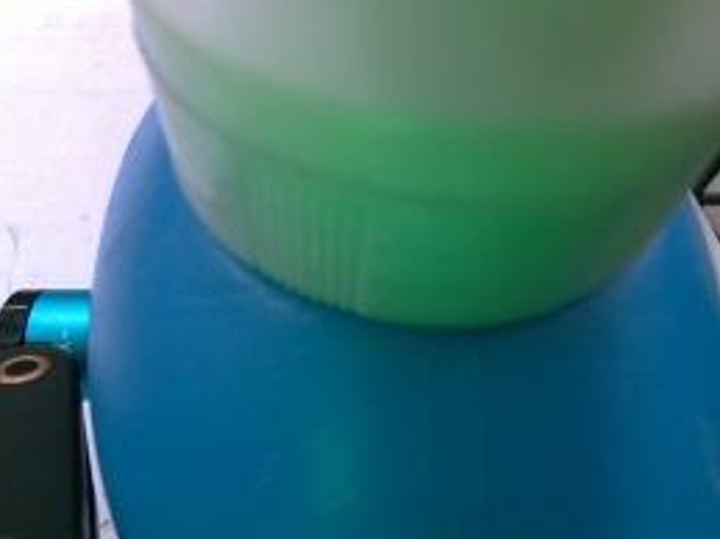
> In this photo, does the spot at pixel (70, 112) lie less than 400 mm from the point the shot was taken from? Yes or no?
yes
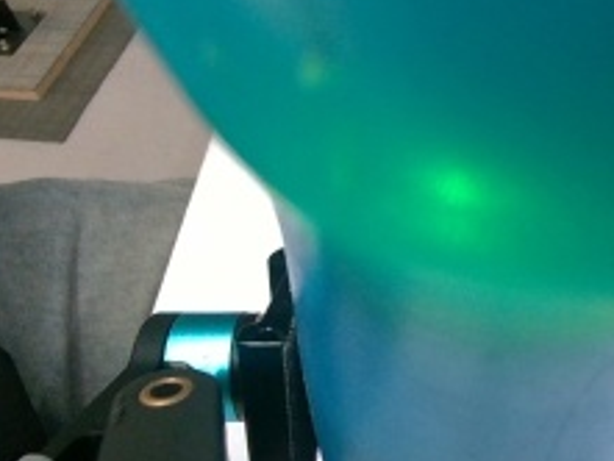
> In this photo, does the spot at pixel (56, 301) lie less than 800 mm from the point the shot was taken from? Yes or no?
yes
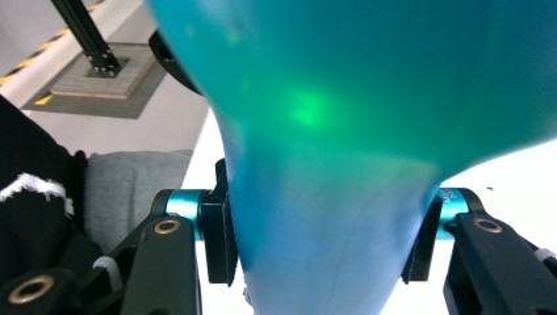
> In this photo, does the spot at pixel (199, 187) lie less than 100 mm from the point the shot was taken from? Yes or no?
no
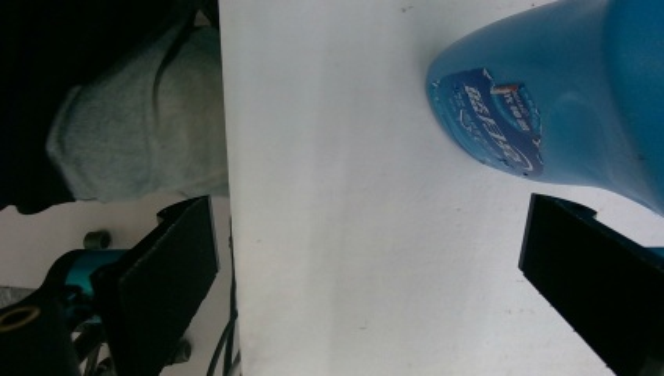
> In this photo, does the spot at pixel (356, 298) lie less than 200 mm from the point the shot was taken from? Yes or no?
no
